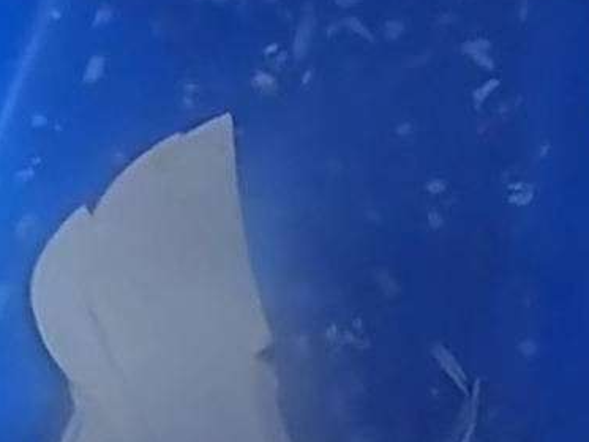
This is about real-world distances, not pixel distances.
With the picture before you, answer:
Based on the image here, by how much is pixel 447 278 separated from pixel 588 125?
14.0 centimetres

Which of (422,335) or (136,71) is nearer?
(422,335)

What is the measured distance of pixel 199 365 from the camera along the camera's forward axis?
2.170 ft

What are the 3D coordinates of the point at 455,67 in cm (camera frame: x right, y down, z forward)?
(10.8, -10.3, 75.2)

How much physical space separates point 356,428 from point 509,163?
19.7cm

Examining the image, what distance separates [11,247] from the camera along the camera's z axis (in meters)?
0.744

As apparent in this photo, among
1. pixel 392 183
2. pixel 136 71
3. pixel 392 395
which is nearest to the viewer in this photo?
pixel 392 395

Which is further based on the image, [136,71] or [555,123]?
[136,71]

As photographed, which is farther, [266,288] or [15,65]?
[15,65]

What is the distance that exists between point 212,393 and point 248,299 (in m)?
0.061

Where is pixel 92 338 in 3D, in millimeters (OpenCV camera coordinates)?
(-116, 68, 677)

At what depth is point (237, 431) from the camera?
64.1cm

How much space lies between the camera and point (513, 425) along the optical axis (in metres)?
0.628

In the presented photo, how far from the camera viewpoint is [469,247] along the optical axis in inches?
27.04

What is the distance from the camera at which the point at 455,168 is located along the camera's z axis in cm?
71.6

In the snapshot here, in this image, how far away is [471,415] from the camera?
637 millimetres

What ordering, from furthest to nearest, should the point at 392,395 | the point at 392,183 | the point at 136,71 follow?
1. the point at 136,71
2. the point at 392,183
3. the point at 392,395

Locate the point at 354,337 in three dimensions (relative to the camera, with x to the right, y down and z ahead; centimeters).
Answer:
(3.5, 6.7, 66.0)

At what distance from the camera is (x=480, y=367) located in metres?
0.645

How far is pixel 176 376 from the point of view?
660mm

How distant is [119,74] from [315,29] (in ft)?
0.464

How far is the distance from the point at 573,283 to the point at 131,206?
274 mm

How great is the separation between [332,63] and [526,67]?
13.2 cm
